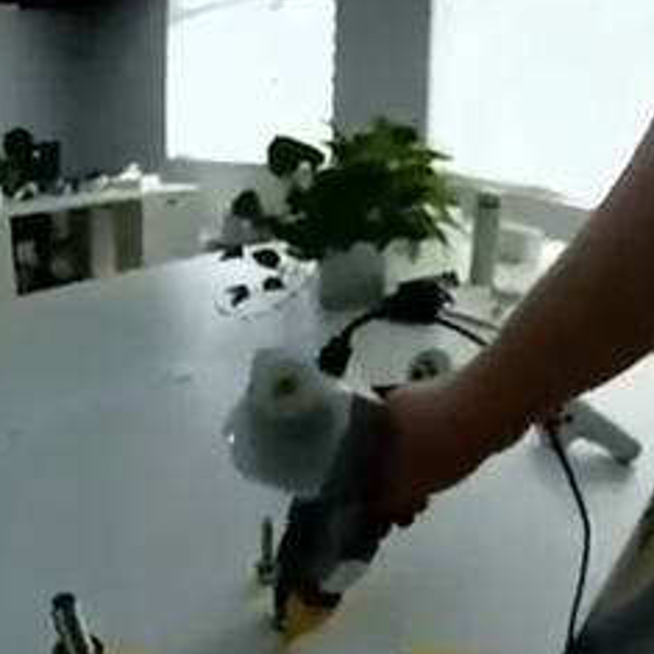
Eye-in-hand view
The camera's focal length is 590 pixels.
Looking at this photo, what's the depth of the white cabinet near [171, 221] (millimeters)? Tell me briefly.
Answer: Maybe 3349 mm.
